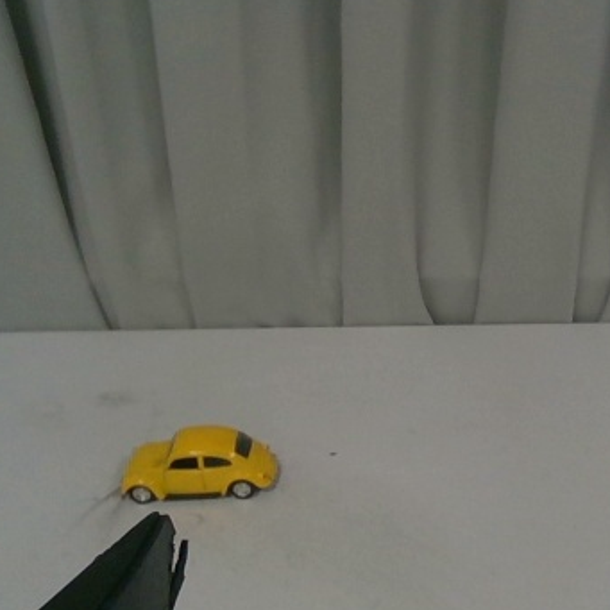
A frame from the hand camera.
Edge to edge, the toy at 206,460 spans 4.5 cm.
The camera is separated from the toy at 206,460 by 44.9 cm.
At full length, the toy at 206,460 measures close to 9.6 cm.
